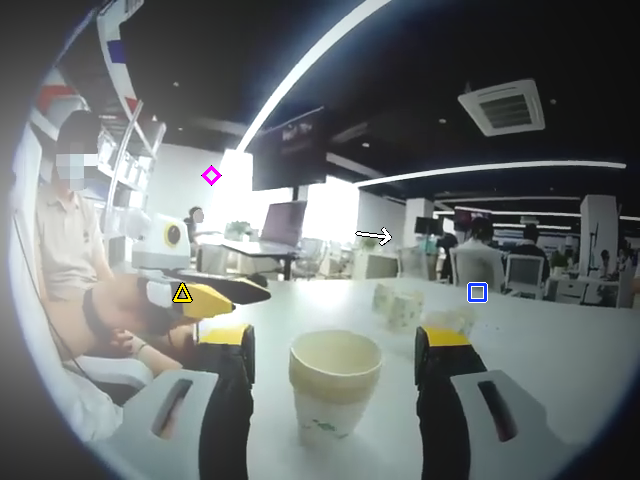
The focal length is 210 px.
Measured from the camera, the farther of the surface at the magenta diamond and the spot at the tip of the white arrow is the spot at the tip of the white arrow.
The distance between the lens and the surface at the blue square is 0.87 metres.
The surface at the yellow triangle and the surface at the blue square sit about 1.17 metres from each other.
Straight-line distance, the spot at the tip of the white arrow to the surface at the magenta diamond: 5.30 metres.
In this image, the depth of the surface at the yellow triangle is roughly 0.14 metres.
